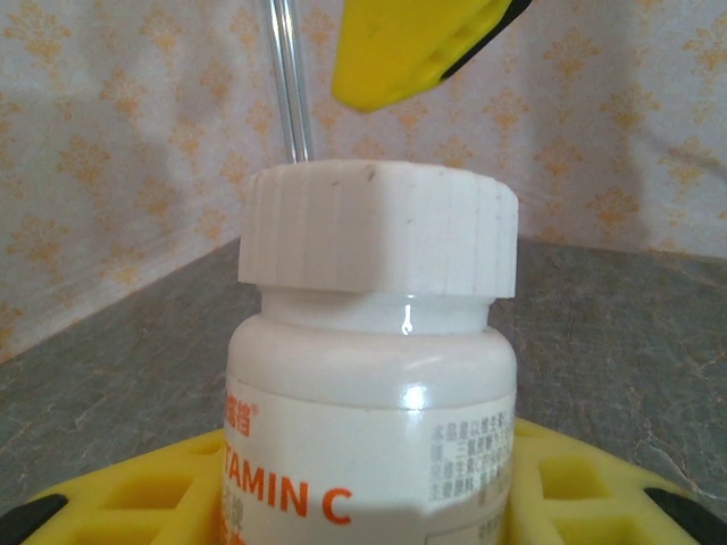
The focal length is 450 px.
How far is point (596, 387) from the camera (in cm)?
33.6
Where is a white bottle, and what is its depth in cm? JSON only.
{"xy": [369, 419], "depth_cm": 5.2}
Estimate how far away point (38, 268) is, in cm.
45.6
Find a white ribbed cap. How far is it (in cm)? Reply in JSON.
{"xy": [336, 226], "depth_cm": 5.2}
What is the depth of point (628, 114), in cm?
52.6
